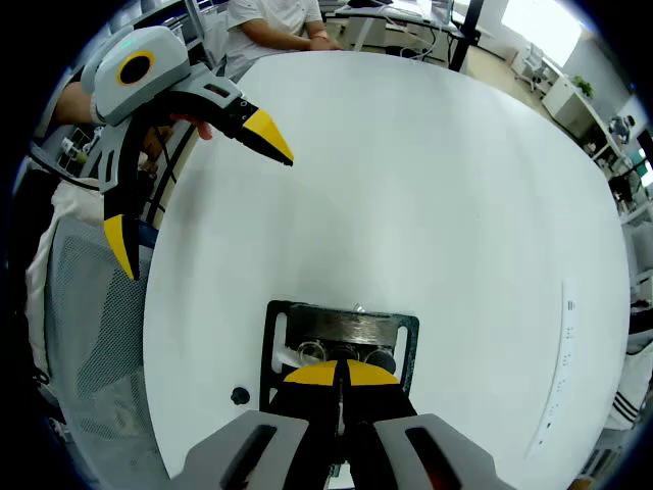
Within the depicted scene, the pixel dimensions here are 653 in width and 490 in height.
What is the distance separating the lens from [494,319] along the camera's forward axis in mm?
184

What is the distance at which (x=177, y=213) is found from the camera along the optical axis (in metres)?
0.220

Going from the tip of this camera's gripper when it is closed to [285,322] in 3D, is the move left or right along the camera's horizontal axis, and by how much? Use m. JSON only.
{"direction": "left", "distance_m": 0.051}

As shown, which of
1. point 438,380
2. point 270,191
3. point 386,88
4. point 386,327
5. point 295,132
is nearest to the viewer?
point 386,327

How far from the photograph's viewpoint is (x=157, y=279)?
7.92 inches

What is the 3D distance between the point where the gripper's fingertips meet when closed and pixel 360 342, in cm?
2.1

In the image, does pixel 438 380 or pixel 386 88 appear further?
pixel 386 88

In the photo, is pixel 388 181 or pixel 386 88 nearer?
pixel 388 181

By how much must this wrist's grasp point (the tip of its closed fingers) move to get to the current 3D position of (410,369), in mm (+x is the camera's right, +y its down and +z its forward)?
(63, 38, 46)

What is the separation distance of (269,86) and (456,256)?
39.1 cm

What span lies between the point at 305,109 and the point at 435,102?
0.210m

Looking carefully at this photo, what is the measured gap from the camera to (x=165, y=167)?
99.4 cm

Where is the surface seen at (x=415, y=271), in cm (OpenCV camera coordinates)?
(7.6, 1.1, 19.8)

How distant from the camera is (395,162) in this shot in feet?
0.743

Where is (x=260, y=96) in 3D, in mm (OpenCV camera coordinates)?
(-126, -271, 267)

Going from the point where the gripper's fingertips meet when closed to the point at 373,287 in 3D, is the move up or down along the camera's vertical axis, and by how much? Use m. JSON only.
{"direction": "up", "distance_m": 0.036}

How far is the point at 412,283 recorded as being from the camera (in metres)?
0.196

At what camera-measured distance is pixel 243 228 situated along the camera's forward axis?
0.694 ft

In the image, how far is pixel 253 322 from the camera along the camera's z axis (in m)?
0.190

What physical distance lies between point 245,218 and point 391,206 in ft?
0.506

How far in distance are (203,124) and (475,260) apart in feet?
1.001

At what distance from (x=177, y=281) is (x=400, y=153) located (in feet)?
0.997

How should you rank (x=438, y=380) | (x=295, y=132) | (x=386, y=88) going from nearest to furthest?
1. (x=438, y=380)
2. (x=295, y=132)
3. (x=386, y=88)

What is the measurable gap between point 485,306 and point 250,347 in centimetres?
24.3

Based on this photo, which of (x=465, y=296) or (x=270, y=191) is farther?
(x=270, y=191)

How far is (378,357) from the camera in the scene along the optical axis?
0.124 metres

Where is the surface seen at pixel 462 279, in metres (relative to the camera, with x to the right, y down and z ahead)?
(0.129, 0.020, 0.195)
